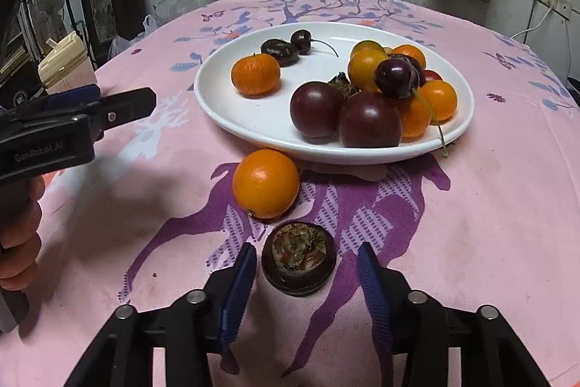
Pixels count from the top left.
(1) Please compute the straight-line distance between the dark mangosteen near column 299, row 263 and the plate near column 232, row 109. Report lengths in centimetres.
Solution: 14.8 cm
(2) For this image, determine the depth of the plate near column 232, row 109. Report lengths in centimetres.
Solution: 20.3 cm
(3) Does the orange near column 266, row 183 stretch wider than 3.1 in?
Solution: no
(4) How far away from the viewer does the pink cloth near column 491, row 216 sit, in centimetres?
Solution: 13.9 cm
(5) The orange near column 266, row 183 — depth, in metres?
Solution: 0.131 m
